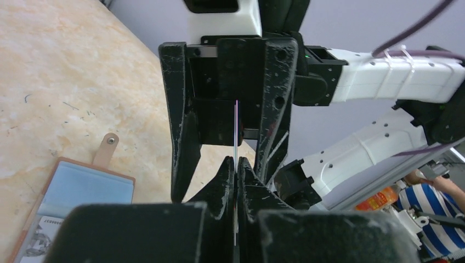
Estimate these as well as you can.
<question>Find: distance between gripper tips and the card holder at (x=83, y=183). Use cm. Leave out the unit.</question>
<answer>25</answer>
